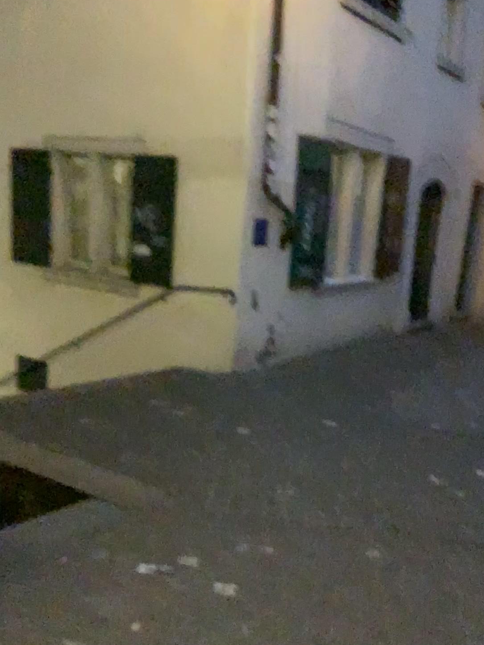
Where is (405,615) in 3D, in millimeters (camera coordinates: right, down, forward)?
(685, 1231, 2947)

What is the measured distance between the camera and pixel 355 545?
3663 mm

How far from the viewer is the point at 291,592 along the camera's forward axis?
3056 mm

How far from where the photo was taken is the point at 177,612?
111 inches

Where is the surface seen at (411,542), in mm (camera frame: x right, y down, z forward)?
(917, 1184, 3797)

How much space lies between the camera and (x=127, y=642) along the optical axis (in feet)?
8.40

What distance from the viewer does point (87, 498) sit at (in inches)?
161

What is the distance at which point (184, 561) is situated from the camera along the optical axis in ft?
10.8

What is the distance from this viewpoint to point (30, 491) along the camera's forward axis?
14.1 feet

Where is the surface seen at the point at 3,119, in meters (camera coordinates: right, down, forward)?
(-1.02, -0.86, 3.12)

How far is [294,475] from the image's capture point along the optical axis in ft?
15.2

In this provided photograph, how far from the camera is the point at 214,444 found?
4.94 m
